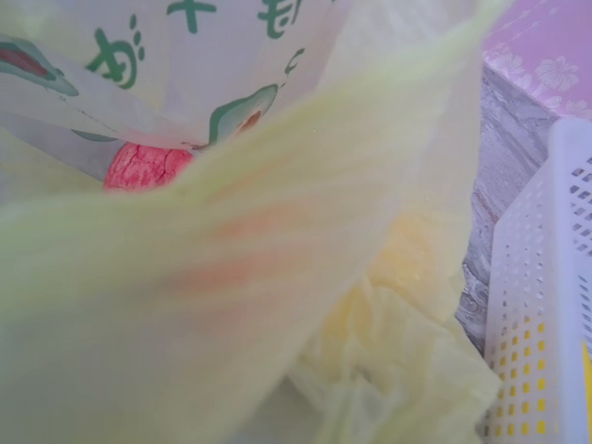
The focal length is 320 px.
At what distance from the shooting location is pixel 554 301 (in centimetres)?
19.0

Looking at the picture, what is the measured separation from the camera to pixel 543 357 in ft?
0.629

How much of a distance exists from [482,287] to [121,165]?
31.5cm

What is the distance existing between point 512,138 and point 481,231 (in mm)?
157

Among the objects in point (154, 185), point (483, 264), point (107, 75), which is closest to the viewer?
point (107, 75)

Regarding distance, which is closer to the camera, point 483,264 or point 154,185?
point 154,185

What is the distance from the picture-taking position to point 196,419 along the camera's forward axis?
7.6cm

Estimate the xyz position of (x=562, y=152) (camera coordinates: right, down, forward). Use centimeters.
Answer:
(19.4, -4.9, 24.5)

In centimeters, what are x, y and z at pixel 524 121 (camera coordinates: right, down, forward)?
(29.8, -12.4, 43.4)

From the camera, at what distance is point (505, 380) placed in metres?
0.226

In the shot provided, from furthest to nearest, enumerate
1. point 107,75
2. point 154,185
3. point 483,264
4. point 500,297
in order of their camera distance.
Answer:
point 483,264, point 500,297, point 154,185, point 107,75

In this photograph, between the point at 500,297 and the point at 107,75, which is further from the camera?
the point at 500,297

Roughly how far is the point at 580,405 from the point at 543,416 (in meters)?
0.023

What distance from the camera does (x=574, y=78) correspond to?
0.451 m

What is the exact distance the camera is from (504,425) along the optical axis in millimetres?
212

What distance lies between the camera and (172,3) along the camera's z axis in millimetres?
104

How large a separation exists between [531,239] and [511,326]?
63 mm

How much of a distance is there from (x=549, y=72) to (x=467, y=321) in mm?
389

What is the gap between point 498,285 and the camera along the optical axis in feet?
0.924

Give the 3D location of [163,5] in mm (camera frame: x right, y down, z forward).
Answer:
(-45, -69, 104)

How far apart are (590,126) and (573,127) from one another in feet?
0.053

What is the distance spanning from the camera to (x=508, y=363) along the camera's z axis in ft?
0.750
